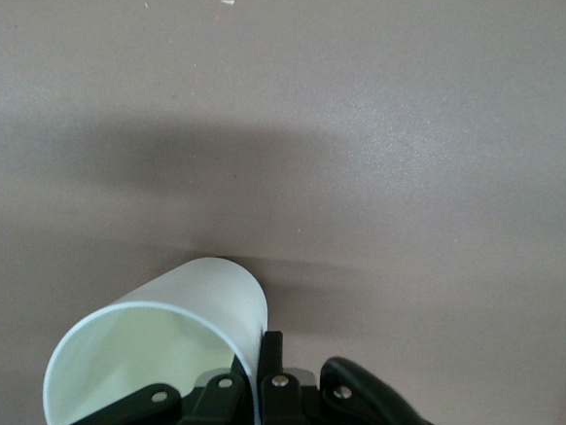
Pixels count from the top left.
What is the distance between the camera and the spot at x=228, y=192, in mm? About 190mm from the camera.
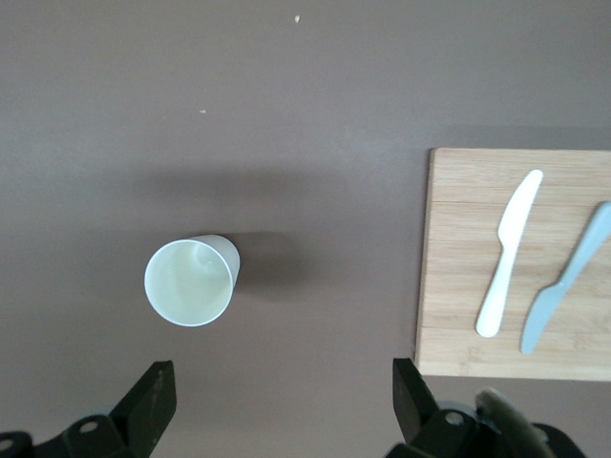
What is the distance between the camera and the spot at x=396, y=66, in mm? About 352mm from the camera.
